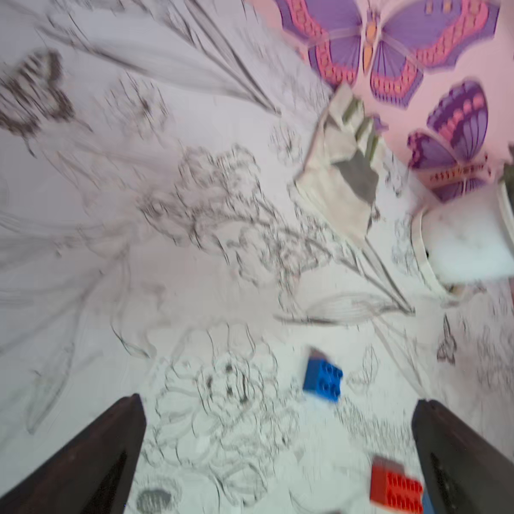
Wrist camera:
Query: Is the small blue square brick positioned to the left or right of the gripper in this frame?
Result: Right
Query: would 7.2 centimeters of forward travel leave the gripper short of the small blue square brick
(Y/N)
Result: Y
